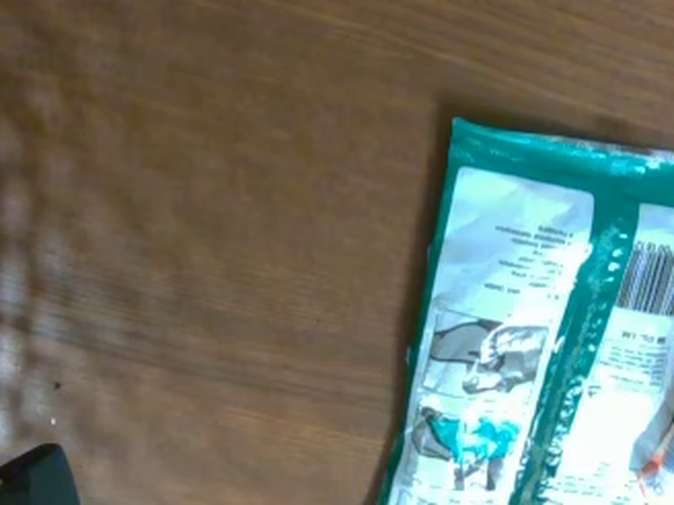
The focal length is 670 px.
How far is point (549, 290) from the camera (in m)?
0.29
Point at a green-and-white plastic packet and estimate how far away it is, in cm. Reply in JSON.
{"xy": [590, 232], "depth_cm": 28.1}
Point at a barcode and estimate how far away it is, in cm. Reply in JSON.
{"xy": [664, 272], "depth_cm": 29.0}
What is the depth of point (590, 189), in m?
0.28
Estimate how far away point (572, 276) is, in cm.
28.5
